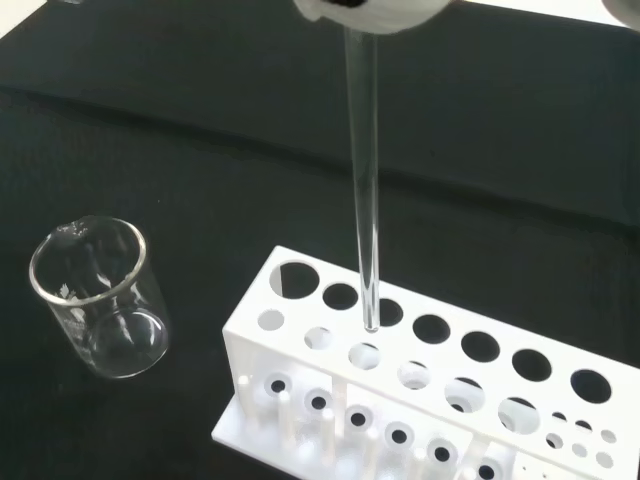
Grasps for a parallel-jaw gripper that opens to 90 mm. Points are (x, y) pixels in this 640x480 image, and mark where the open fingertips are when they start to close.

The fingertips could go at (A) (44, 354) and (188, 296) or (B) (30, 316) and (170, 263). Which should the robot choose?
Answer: B

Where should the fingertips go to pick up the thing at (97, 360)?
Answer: [[29, 313], [166, 256]]

